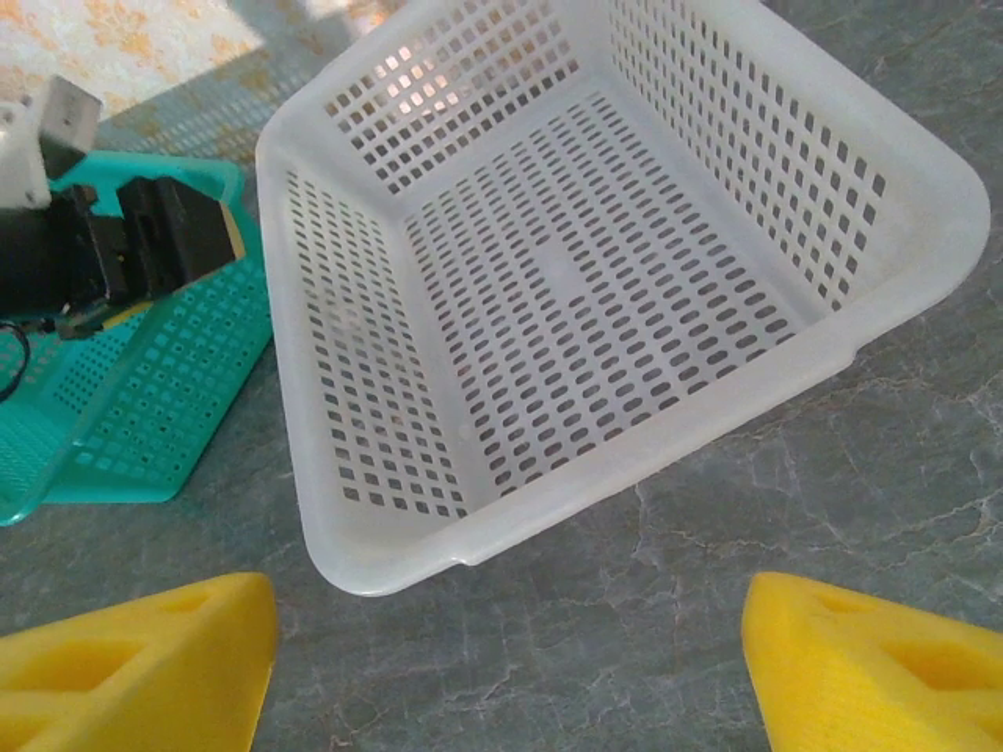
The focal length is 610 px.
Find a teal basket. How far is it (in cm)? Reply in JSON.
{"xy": [113, 415], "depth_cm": 39.4}
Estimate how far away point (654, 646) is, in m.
0.27
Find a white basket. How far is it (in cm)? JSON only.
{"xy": [575, 234], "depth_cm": 37.8}
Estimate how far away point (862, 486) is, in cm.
25.6
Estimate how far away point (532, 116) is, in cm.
44.1
